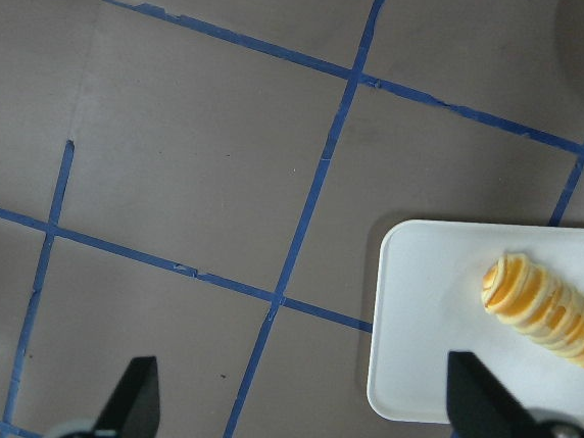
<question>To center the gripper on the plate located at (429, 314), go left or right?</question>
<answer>right</answer>
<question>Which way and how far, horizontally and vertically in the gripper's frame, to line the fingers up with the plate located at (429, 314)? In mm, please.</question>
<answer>right: 154, down: 99</answer>
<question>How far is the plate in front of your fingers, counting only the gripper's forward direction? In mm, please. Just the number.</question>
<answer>318</answer>
